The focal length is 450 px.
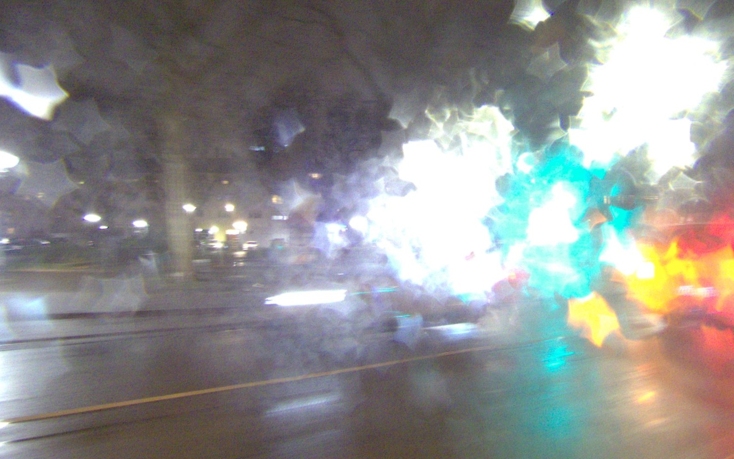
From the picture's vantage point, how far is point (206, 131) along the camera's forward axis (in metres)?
22.1

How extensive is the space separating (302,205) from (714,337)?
40.4 feet

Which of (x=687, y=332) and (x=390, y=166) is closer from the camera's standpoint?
(x=687, y=332)

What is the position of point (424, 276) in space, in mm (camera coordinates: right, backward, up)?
(906, -7110, -701)

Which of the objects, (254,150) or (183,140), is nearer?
(183,140)

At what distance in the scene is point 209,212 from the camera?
7864 centimetres

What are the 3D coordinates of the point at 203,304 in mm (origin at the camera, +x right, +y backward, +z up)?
(-3786, -10577, -1662)

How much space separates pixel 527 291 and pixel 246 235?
230ft

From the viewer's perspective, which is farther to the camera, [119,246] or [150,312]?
[119,246]

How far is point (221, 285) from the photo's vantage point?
43.0 feet

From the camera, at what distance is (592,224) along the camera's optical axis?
35.2 metres

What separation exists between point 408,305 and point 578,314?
3.91 m

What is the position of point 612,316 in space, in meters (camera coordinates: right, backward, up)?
(4.48, -8.20, -1.52)

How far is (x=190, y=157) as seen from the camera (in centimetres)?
1489

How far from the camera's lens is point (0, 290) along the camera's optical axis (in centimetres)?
1124

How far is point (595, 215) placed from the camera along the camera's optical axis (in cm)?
3515

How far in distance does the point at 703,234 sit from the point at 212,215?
7863 centimetres

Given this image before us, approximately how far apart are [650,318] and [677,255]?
1.12 metres

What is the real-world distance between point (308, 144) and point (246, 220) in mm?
23560

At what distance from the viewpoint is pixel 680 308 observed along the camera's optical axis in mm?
7250

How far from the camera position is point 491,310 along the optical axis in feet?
25.9

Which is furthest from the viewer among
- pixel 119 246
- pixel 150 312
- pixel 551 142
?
pixel 119 246

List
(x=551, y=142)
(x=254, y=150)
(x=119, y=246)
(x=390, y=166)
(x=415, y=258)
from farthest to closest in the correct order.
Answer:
(x=119, y=246), (x=254, y=150), (x=390, y=166), (x=551, y=142), (x=415, y=258)
